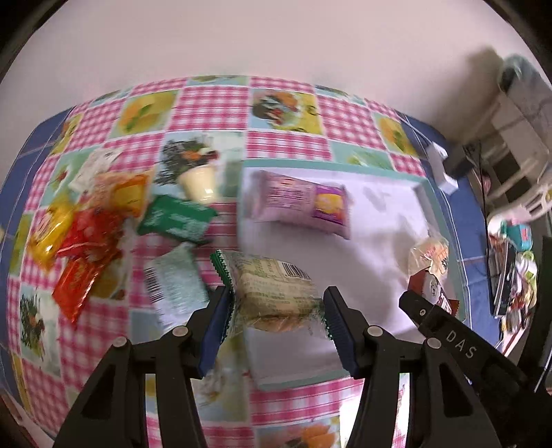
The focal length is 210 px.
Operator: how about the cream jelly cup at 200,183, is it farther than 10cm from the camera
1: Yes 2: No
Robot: 1
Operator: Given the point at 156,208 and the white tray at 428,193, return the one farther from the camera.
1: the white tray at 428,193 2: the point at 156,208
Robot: 1
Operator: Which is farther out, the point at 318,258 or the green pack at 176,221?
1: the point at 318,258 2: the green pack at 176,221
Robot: 1
